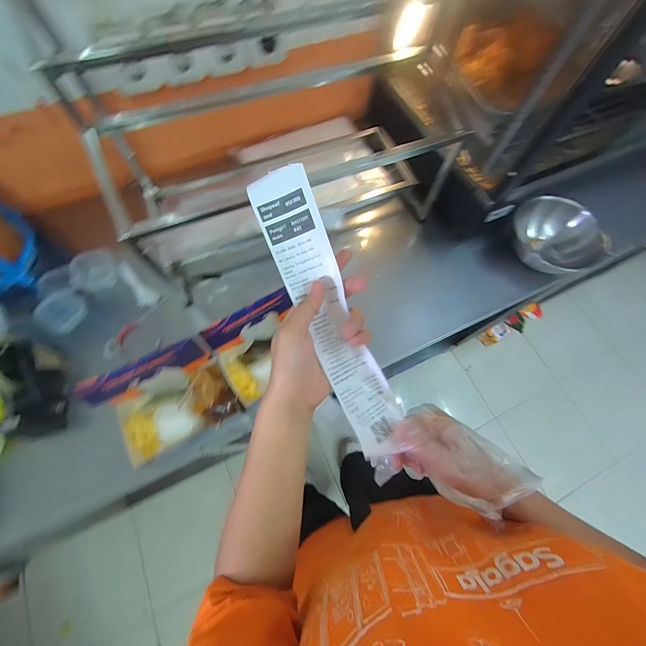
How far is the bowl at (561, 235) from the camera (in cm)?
65.8
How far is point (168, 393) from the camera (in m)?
0.410
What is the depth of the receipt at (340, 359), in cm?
27.9
